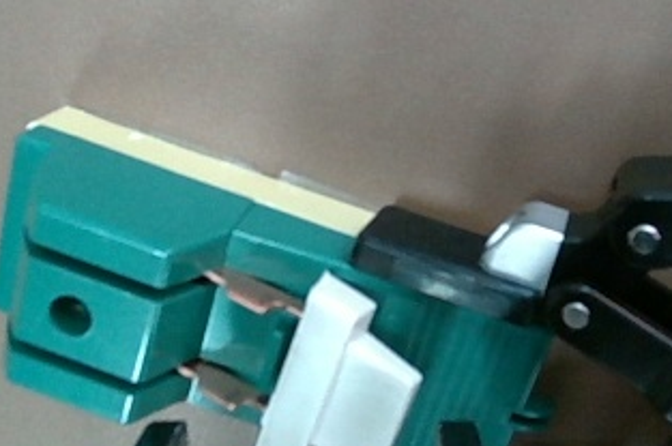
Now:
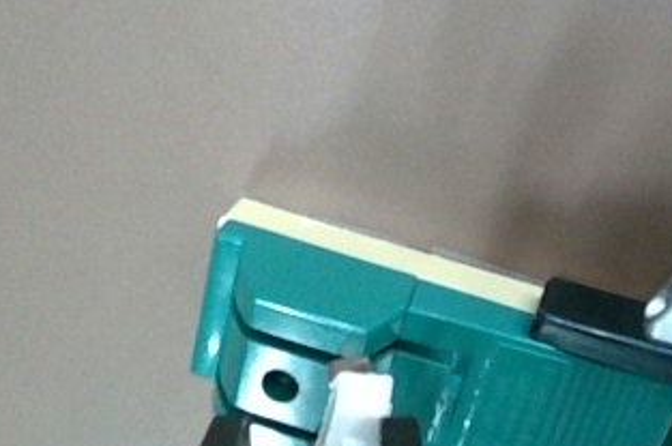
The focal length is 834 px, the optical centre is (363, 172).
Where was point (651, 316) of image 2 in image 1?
[491, 244]
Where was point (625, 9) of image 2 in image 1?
out of view
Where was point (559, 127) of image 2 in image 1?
[414, 36]
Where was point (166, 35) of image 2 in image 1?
out of view
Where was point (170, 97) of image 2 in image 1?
out of view
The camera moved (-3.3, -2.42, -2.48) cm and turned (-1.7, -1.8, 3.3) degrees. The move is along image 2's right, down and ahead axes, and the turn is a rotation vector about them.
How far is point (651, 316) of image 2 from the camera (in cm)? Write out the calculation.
Match in image 1: (491, 244)
Lens distortion: small
Without the rotation = (491, 244) rotated by (1.7, 1.8, -3.3) degrees = (521, 211)
Shift in x = 521 − 651 = -130 px
Pixels from centre = 521 − 363 = 158 px
Depth = (focal length × move right − pixels from centre × move ahead) ÷ shift = (834 × (-3.3) − 158 × (-2.48)) ÷ (-130) = (-2752.2 − (-391.84)) ÷ (-130) = -2360.36 ÷ (-130) = 18.2 cm
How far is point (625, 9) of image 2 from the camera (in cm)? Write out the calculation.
Match in image 1: out of view, so can't triangulate
Depth by eye ≈ 19.2 cm
